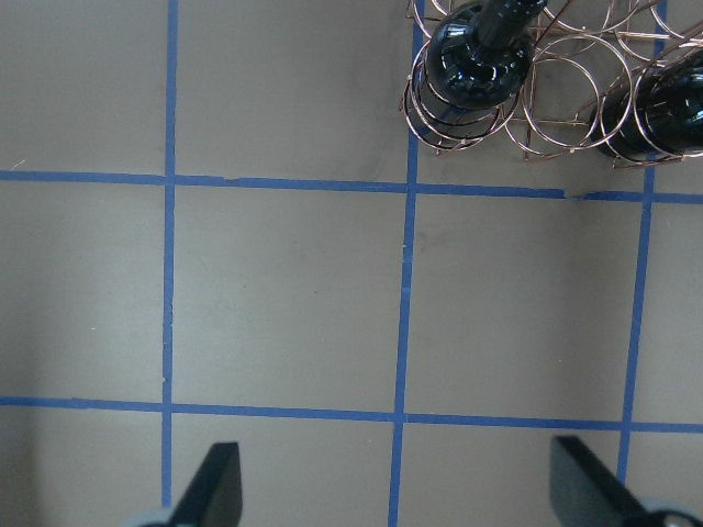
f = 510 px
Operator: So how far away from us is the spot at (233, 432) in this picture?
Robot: Depth: 538 mm.
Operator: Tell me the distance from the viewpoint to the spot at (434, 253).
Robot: Roughly 518 mm from the viewpoint.
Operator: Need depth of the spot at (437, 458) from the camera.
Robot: Around 538 mm.
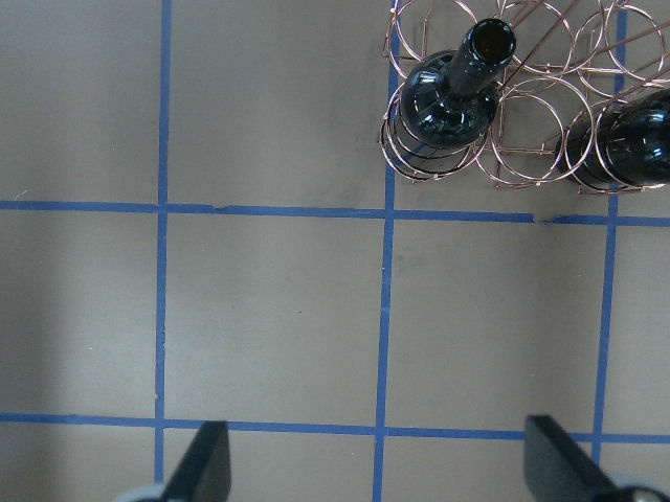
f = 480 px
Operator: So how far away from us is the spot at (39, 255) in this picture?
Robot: Depth: 528 mm.
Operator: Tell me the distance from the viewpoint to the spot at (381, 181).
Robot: Roughly 518 mm from the viewpoint.
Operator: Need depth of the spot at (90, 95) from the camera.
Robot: Around 516 mm.
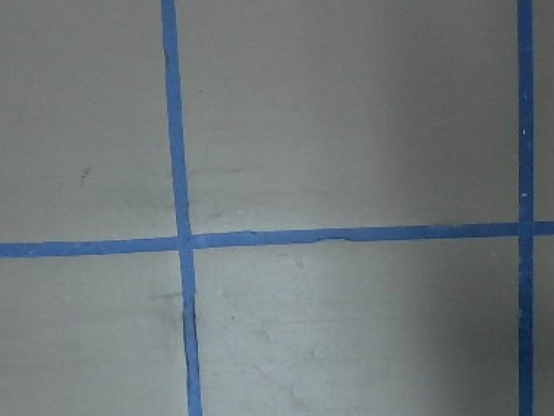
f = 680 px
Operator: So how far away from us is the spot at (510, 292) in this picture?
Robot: Depth: 472 mm.
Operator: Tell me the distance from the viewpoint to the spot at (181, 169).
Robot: Roughly 488 mm from the viewpoint.
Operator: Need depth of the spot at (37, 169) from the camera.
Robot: Around 499 mm.
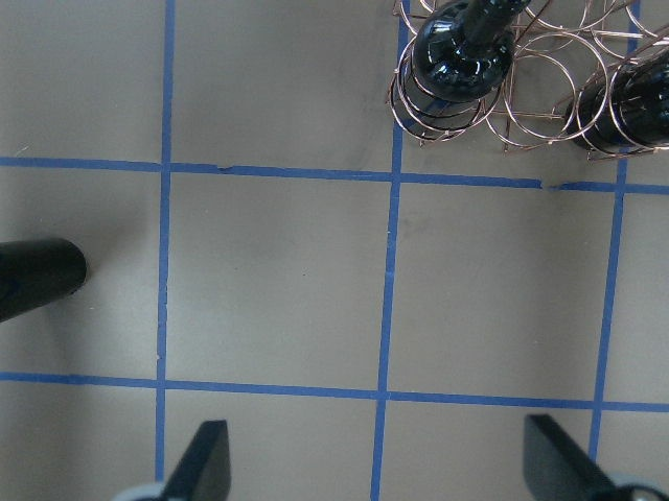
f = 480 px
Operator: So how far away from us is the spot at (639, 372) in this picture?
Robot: Depth: 528 mm.
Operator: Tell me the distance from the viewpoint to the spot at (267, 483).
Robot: Roughly 546 mm from the viewpoint.
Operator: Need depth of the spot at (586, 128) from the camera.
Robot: Around 404 mm.
